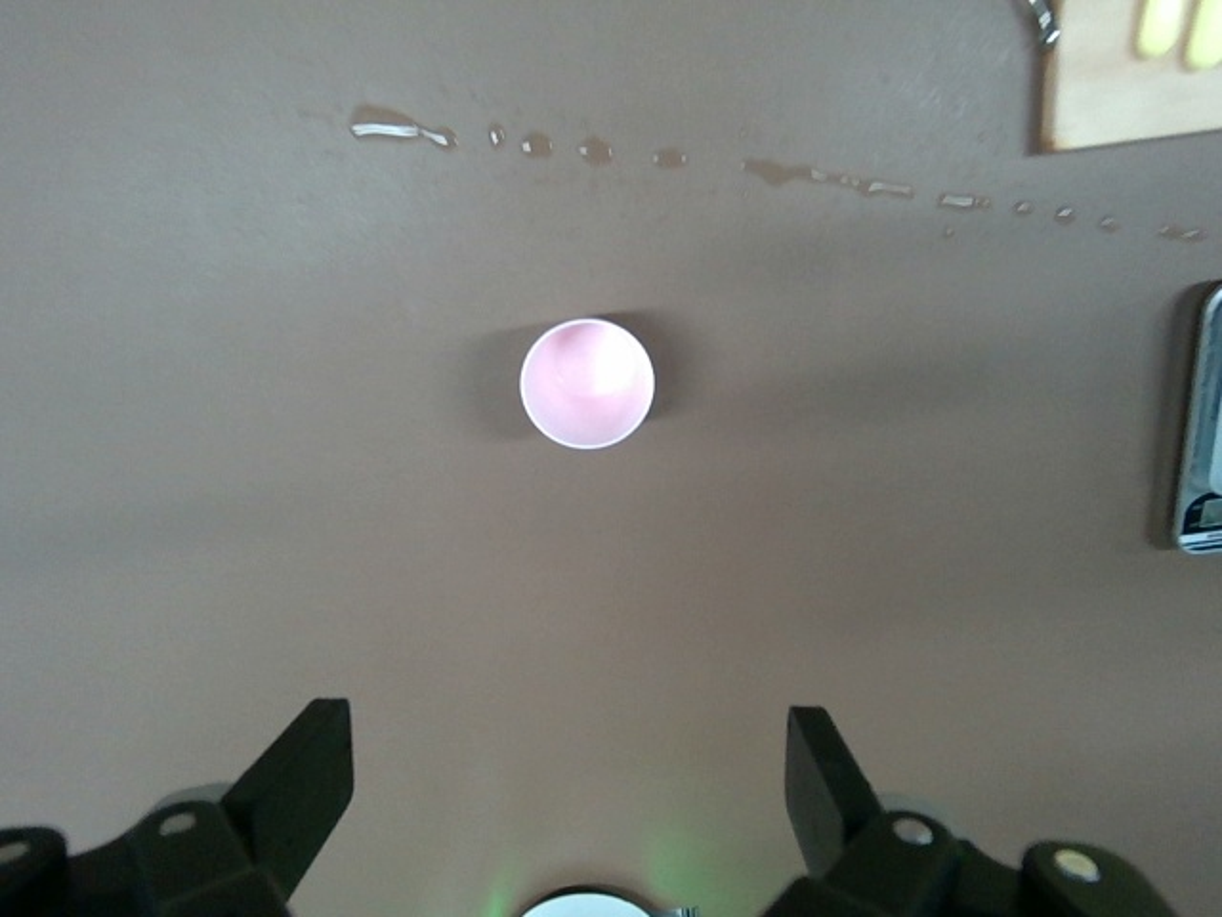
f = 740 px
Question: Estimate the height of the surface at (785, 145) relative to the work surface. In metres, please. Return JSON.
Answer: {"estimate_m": 0.000}

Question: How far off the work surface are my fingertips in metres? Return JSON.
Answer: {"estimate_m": 0.366}

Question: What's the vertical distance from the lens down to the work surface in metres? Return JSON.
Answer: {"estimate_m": 0.502}

